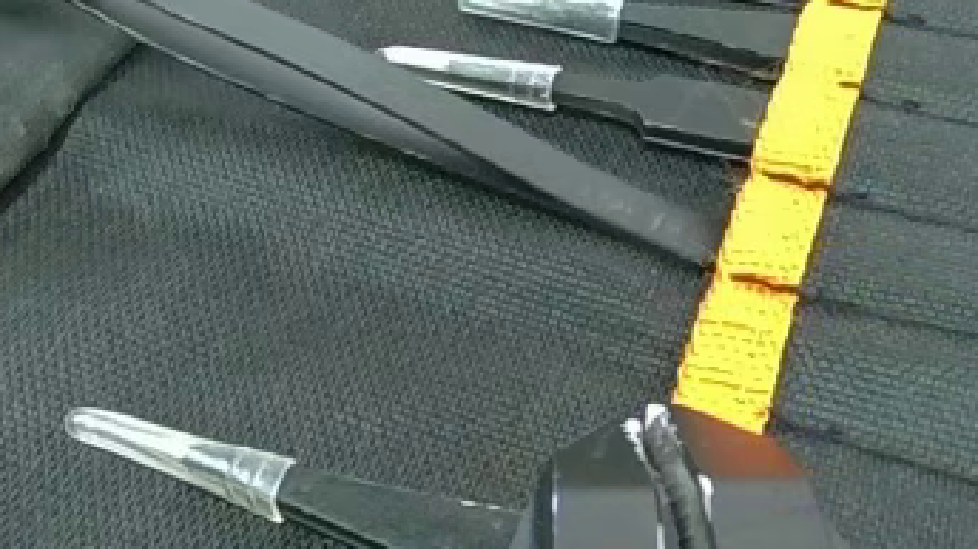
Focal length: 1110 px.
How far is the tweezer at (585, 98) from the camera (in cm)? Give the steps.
Physical size ~ 4.5 cm
Opposite edges: (414, 70), (758, 127)
Size in the image = sqrt((758 - 414)**2 + (127 - 70)**2) = 349 px
Depth = focal length * physical size / size in the image = 1110 * 4.5 / 349 = 14.3 cm
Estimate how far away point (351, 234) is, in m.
0.129
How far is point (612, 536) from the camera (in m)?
0.074
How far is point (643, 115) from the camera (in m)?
0.137
